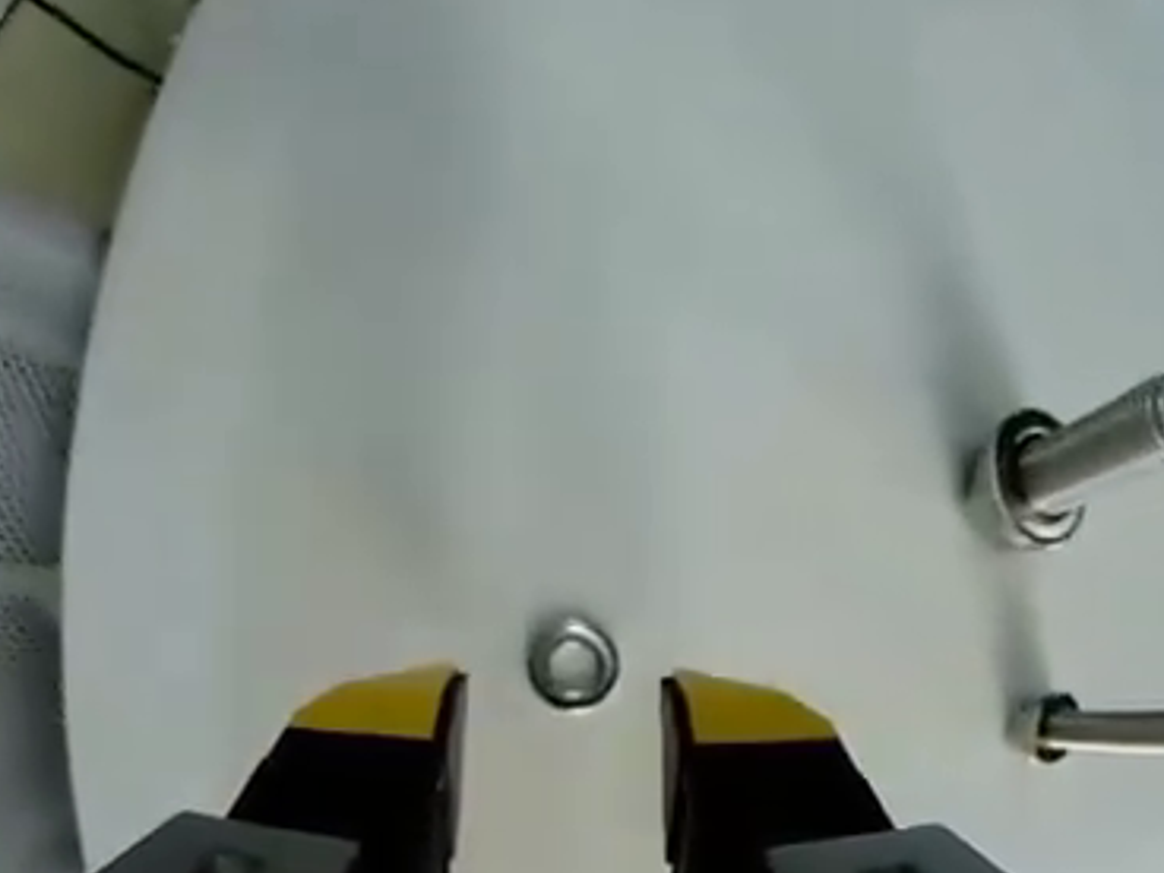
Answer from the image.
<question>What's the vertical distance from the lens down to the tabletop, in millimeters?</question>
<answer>148 mm</answer>
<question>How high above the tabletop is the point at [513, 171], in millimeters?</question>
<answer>0 mm</answer>
